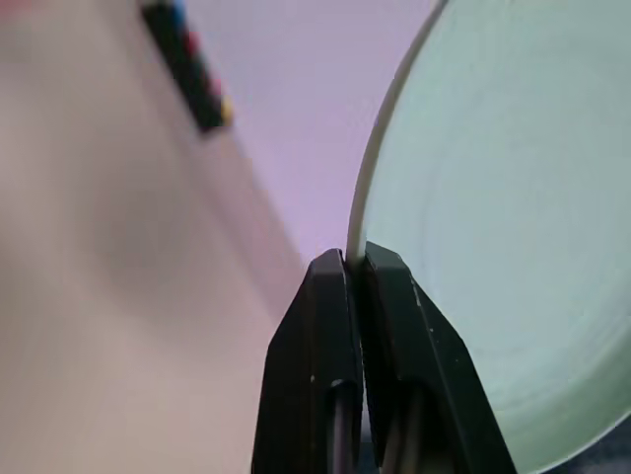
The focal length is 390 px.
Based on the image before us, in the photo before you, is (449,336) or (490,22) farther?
(490,22)

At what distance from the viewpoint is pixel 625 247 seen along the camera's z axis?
0.499 feet

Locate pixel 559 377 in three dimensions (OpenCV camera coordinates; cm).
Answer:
(10.1, 5.7, 15.6)

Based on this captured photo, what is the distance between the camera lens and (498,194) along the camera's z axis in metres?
0.126

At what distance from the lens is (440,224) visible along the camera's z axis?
118mm

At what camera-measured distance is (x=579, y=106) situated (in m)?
0.129

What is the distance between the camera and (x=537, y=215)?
0.439 feet

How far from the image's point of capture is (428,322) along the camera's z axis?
6.8cm

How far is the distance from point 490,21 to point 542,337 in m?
0.116

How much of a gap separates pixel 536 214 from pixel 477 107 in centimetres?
4.7

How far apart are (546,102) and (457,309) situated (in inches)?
2.87

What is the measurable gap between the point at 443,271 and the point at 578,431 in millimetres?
94

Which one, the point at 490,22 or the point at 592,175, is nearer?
the point at 490,22

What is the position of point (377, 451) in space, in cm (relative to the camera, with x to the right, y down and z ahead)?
(1.2, 3.7, 6.7)

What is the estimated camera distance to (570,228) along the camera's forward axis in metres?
0.141

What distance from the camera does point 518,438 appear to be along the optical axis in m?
0.141

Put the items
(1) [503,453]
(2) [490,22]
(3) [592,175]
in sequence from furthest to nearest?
(3) [592,175], (2) [490,22], (1) [503,453]

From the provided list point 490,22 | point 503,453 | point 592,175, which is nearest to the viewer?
point 503,453

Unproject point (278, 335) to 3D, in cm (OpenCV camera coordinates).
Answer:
(-0.5, 1.7, 6.7)

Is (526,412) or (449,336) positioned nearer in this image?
(449,336)

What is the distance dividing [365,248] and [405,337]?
0.97 inches

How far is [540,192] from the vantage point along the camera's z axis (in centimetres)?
13.2
